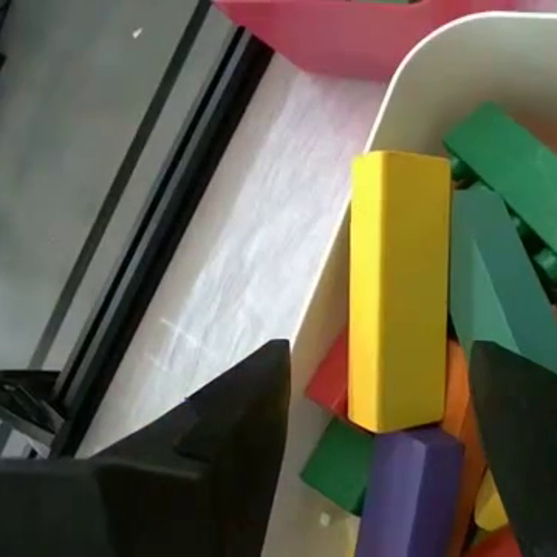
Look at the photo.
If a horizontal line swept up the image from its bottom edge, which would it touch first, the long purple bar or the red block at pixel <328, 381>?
the long purple bar
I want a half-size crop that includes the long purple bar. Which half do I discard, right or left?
left
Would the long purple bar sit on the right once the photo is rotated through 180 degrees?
no
